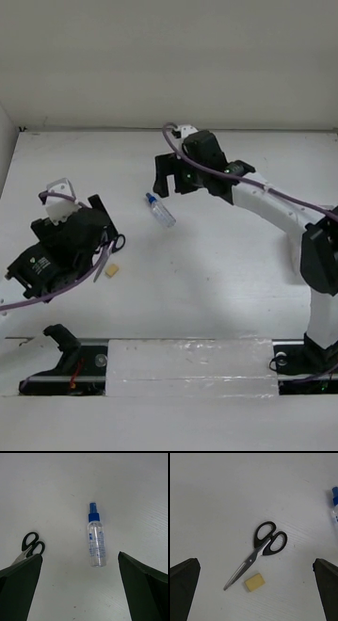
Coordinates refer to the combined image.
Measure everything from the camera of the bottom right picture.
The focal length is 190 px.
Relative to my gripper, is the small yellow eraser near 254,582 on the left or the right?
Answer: left
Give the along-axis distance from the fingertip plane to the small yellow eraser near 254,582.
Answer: 8.2 centimeters
